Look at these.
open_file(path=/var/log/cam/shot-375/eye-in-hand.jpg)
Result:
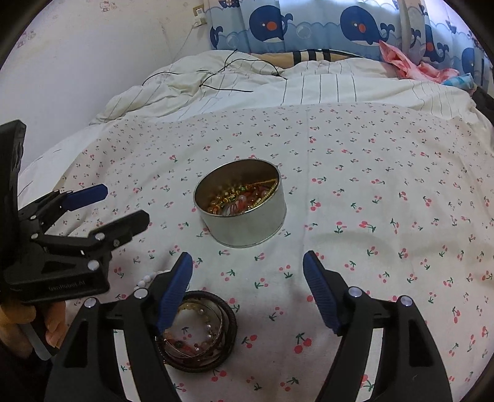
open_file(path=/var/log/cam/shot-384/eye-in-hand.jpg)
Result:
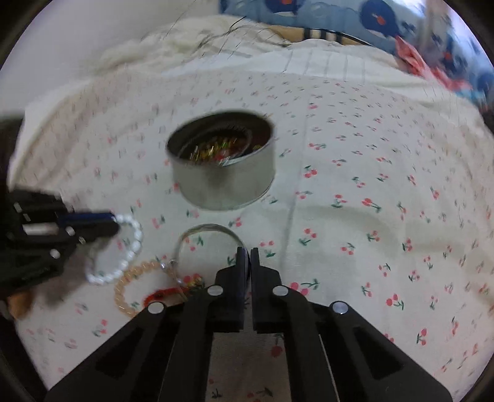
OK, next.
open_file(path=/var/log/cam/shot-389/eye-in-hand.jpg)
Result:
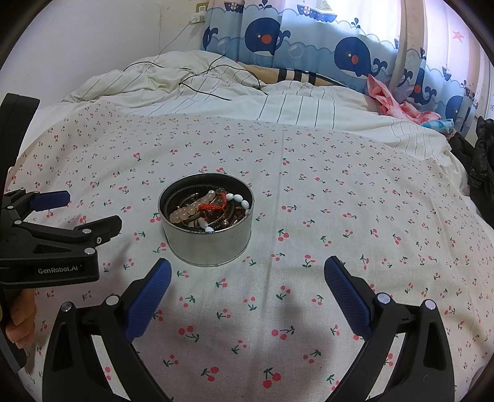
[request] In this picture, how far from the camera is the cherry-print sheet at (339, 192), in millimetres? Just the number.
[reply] 259
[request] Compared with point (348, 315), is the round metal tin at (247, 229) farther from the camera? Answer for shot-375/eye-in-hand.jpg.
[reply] Yes
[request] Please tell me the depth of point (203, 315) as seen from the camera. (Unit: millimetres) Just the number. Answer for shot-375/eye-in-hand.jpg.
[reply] 156
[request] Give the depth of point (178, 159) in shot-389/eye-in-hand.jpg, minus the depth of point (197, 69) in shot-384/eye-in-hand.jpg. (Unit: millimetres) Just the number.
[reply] -132
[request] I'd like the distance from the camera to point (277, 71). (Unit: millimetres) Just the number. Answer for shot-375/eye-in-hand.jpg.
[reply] 702
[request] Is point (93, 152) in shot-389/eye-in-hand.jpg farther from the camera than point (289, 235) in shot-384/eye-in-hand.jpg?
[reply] Yes
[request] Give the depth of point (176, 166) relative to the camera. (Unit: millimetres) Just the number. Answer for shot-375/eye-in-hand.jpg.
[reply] 338
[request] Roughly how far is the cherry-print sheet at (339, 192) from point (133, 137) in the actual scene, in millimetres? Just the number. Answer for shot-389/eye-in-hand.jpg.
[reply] 435
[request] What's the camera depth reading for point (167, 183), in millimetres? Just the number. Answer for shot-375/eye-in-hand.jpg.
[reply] 304
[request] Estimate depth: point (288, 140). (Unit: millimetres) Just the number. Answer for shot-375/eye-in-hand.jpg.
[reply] 322
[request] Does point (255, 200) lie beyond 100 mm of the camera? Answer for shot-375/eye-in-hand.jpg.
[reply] Yes
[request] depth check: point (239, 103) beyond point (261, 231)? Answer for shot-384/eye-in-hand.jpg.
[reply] Yes
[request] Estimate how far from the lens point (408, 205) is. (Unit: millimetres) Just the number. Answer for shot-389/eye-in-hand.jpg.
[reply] 240
